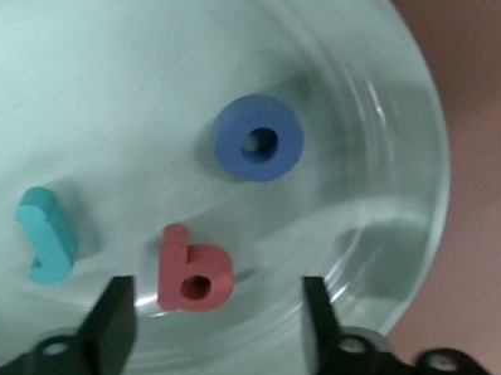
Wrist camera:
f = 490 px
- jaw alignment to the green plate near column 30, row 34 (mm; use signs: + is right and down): [-44, -86]
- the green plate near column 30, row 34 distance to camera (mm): 122
